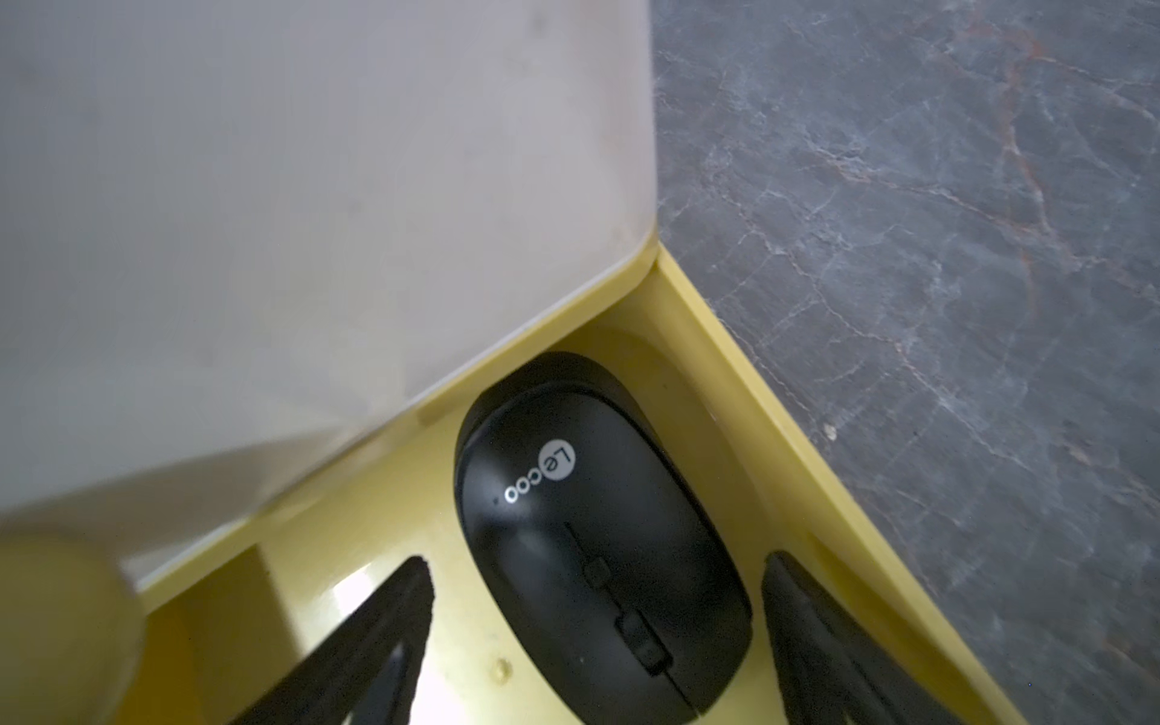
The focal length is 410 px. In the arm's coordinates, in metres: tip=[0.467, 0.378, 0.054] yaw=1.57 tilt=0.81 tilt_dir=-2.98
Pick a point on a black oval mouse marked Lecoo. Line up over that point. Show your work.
Black oval mouse marked Lecoo: pixel (594, 542)
Spot straight below the gripper: (590, 584)
Error right in the image ≈ 0.001 m
Error up in the image ≈ 0.009 m
Image right, in the arm's axes = (cos(yaw), sin(yaw)) = (cos(1.57), sin(1.57)) = (0.001, 1.000)
Image up, in the arm's axes = (-sin(yaw), cos(yaw)) = (-1.000, 0.001)
Move = error right × image right + error up × image up = 0.001 × (0.001, 1.000) + 0.009 × (-1.000, 0.001) = (-0.009, 0.001) m
New position = tip + move = (0.467, 0.378) + (-0.009, 0.001) = (0.458, 0.379) m
Distance to move = √((-0.009)² + 0.001²) = 0.009 m
Lined up before moving (within 0.02 m)? 0.009 < 0.02, so yes
